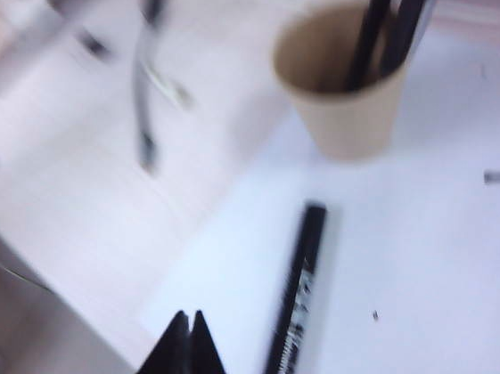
The lateral move that lines the hand up with the marker near column 299, row 295 is 4.8 cm to the right.
In the gripper's forward direction, the gap from the tips to the marker near column 299, row 295 measures 10.7 cm.
